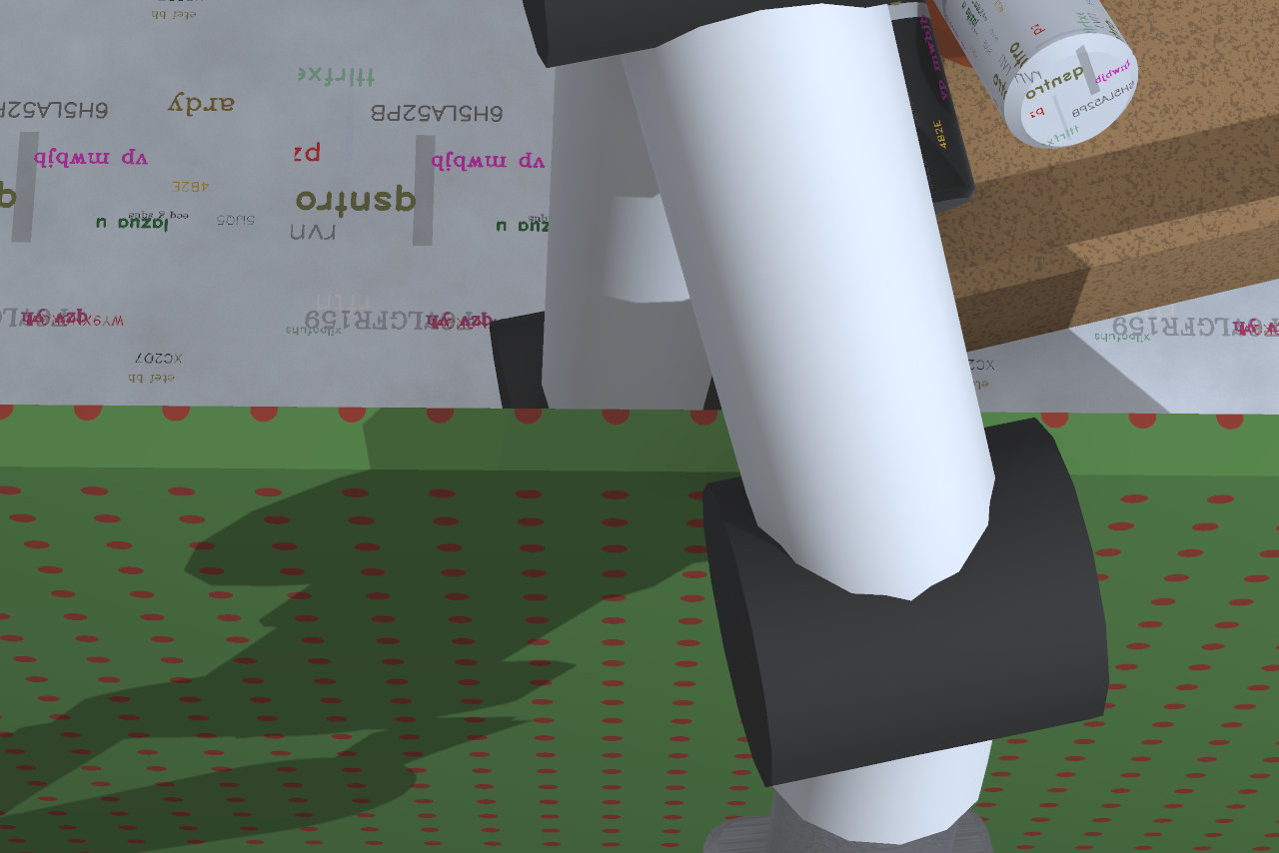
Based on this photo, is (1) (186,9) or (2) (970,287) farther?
(1) (186,9)

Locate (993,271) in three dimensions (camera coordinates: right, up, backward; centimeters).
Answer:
(16.4, 7.2, -146.4)

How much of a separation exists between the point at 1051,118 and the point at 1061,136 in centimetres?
1.4

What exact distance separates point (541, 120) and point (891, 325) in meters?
0.772

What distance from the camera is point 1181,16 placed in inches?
62.67

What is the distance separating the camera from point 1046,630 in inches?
34.28

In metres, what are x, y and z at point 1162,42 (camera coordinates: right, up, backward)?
(0.262, 0.193, -1.587)

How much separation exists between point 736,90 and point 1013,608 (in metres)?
0.183

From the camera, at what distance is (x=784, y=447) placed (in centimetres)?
84.1

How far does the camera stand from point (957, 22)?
149.4 cm

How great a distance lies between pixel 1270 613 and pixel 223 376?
607 millimetres

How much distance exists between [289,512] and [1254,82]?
747 mm

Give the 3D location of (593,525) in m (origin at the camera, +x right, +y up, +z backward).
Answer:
(-0.015, -0.032, -1.004)

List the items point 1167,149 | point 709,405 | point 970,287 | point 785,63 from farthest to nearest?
1. point 1167,149
2. point 970,287
3. point 709,405
4. point 785,63

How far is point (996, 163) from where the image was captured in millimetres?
1562

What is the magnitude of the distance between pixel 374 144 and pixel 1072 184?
0.345 metres

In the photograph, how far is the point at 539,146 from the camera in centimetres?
156.6

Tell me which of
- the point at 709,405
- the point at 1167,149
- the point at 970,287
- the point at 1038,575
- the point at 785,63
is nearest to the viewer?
the point at 785,63

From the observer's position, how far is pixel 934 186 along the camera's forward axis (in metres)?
1.488

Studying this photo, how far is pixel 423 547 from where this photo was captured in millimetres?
1025

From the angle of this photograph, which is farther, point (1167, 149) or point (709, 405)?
point (1167, 149)

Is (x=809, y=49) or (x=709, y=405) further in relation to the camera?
(x=709, y=405)

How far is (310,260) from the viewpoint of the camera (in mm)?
1544
